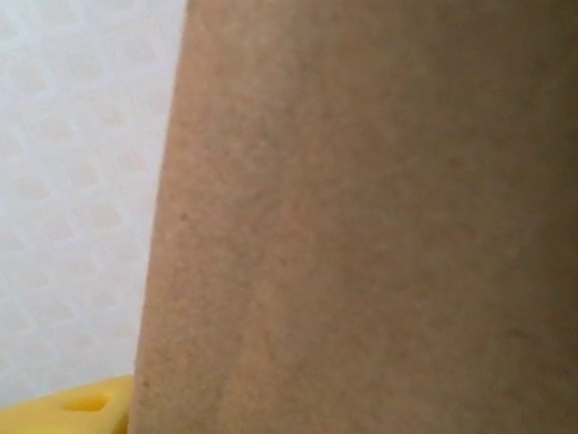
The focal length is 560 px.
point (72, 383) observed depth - 64.0 centimetres.
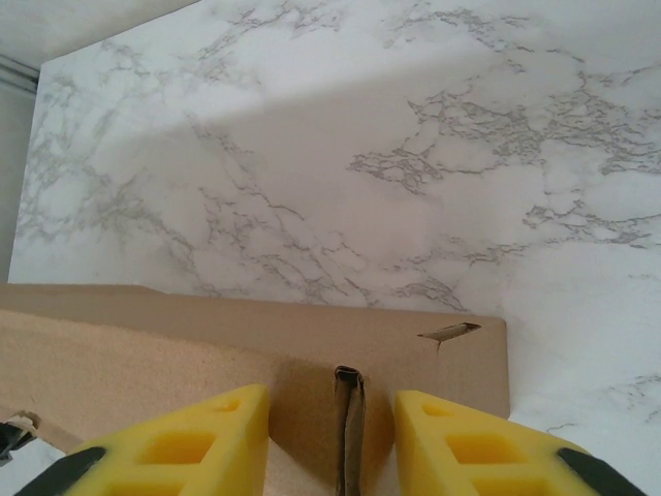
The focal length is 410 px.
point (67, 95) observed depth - 52.8 centimetres.
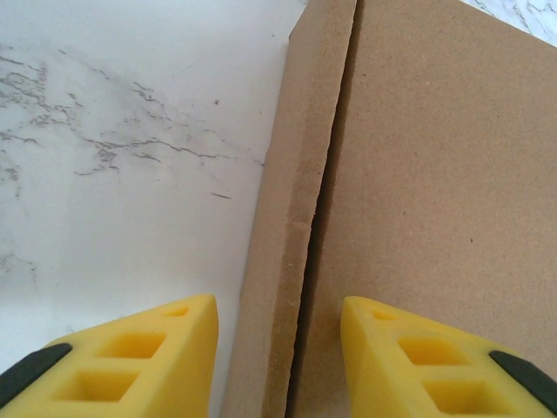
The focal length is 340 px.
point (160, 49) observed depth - 12.8 centimetres.
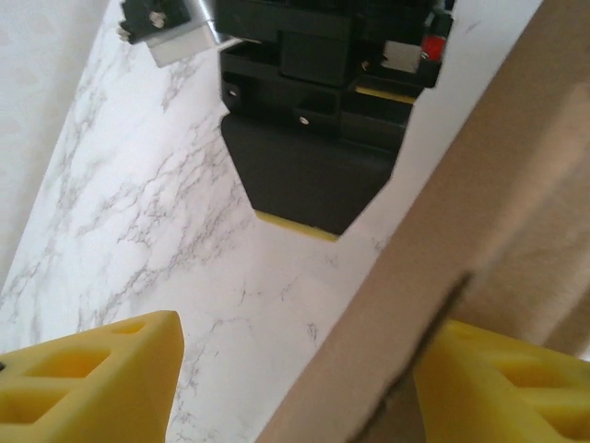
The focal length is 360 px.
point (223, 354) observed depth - 32.4 centimetres.
